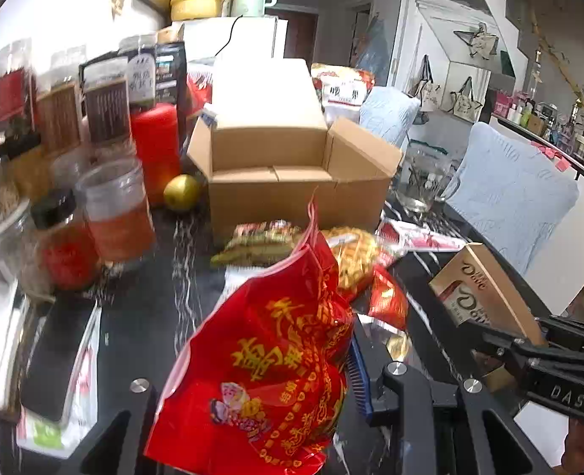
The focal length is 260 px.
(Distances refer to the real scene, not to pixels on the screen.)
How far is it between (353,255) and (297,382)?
200mm

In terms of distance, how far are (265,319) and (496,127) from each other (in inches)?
79.94

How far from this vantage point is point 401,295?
0.23 meters

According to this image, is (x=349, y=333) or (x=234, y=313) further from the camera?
(x=349, y=333)

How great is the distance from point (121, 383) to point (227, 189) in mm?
223

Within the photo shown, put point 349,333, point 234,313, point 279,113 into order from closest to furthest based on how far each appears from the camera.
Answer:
1. point 234,313
2. point 349,333
3. point 279,113

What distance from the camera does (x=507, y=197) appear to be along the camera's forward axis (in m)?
0.58

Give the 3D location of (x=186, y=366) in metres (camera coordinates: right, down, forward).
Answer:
(-0.029, 0.034, 0.060)

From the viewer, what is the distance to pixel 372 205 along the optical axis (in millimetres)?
342

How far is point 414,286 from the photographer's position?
0.935ft

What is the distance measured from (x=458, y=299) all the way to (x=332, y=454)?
0.475 ft

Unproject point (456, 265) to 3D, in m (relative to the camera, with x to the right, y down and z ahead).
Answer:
(0.114, 0.018, 0.154)

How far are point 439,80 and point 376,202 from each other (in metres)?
2.38

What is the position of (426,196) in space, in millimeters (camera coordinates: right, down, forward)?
(239, -76, 417)

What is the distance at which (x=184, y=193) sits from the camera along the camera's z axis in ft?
1.12

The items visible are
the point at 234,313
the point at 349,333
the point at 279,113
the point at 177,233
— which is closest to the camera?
the point at 234,313

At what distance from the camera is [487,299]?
0.13 m

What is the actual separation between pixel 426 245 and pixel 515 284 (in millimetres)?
181

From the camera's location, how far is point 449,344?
21.8 centimetres

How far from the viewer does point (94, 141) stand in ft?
0.75

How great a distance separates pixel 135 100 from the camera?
271 mm

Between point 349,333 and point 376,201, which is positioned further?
point 376,201

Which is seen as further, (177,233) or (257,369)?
(177,233)
